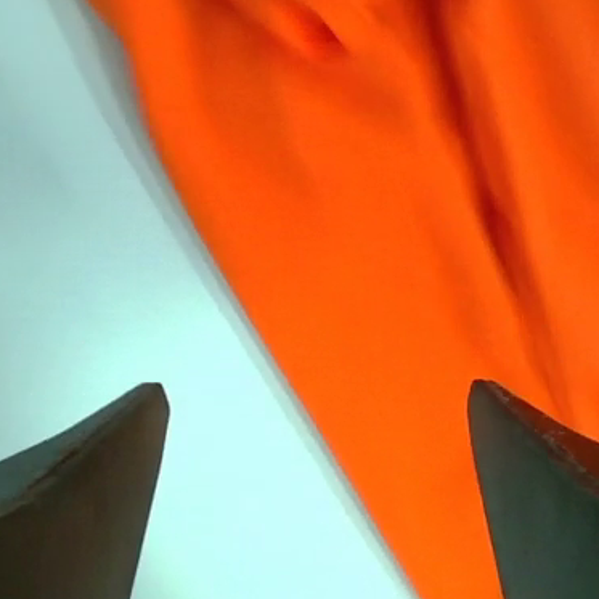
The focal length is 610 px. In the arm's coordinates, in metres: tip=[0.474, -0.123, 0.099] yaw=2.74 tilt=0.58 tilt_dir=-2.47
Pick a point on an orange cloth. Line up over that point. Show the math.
Orange cloth: pixel (456, 158)
Where the gripper would land: (245, 282)
Error right in the picture ≈ 0.077 m
Error up in the picture ≈ 0.040 m
Picture right, in the arm's axes = (cos(yaw), sin(yaw)) = (cos(2.74), sin(2.74)) = (-0.920, 0.391)
Picture up, in the arm's axes = (-sin(yaw), cos(yaw)) = (-0.391, -0.920)
Move = error right * picture right + error up * picture up = 0.077 * (-0.920, 0.391) + 0.040 * (-0.391, -0.920) = (-0.086, -0.007) m
New position = tip + move = (0.474, -0.123) + (-0.086, -0.007) = (0.388, -0.130) m
Distance to move = sqrt((-0.086)^2 + (-0.007)^2) = 0.086 m
Lined up already (within 0.02 m)? 0.086 >= 0.02, so no
